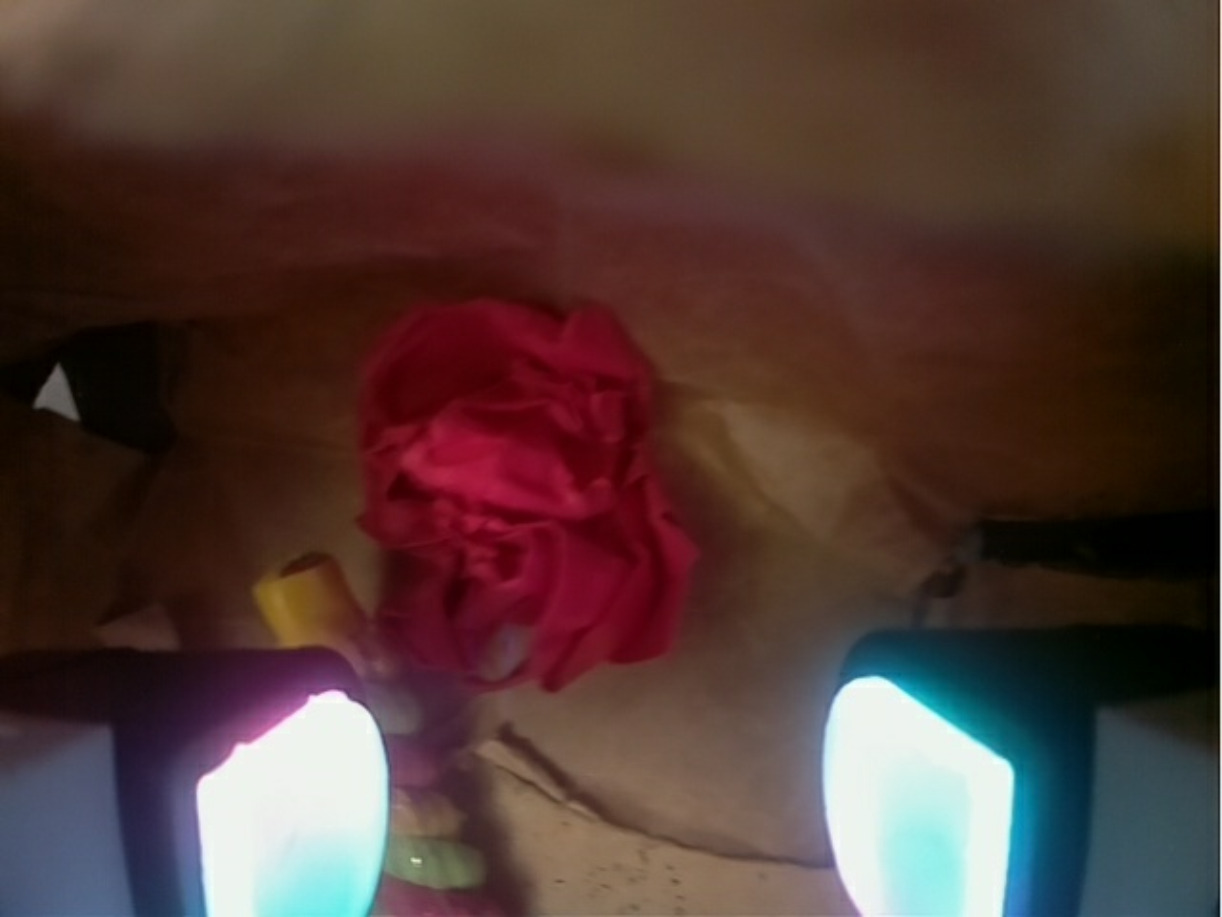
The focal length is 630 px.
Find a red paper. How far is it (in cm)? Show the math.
Location: (520, 507)
Edges: (480, 300), (559, 685)
Span in the image = √((559 - 480)² + (685 - 300)²) = 393 px
Physical span ≈ 5.9 cm
Depth = focal length × physical span / span in the image = 630 × 5.9 / 393 = 9.5 cm
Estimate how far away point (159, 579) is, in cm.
12.4
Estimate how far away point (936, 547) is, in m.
0.10
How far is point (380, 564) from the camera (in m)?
0.12
